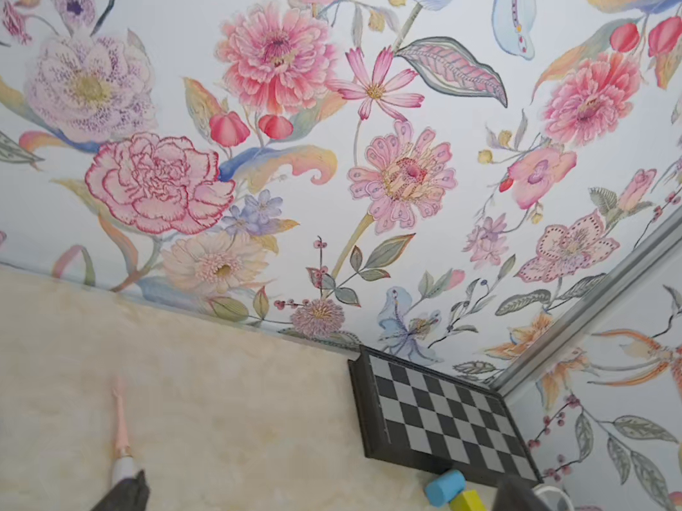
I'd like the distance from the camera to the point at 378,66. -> 48.0 centimeters
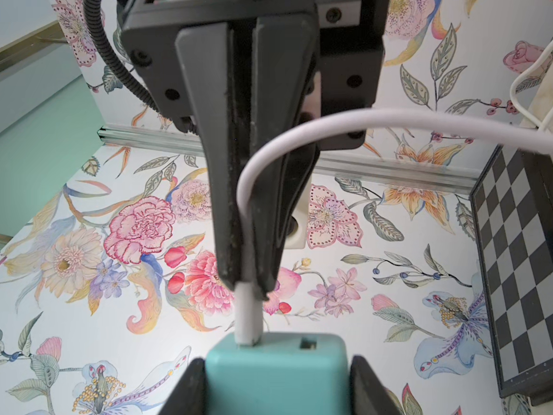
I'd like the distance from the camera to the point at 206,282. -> 59.5 centimeters
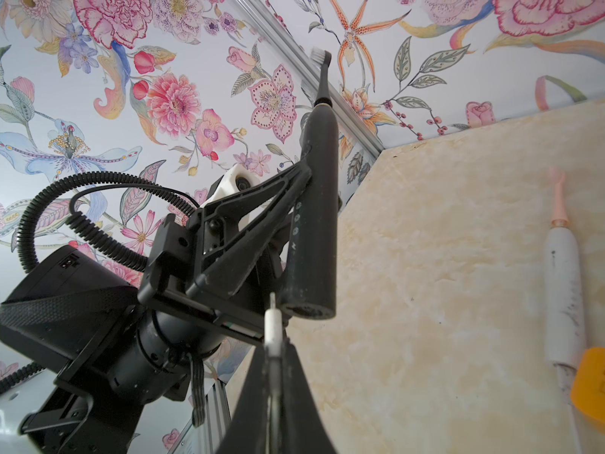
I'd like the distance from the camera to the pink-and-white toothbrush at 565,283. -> 26.4 centimeters
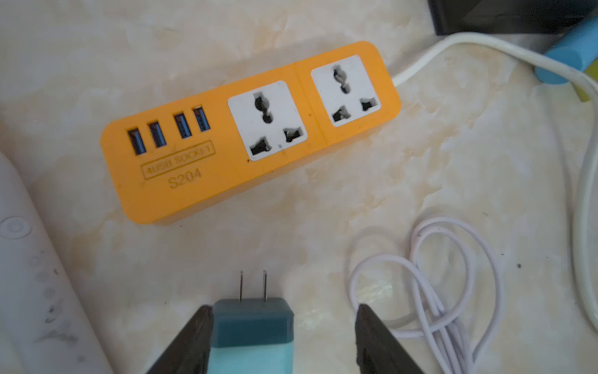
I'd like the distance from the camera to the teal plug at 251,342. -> 11.1 centimeters
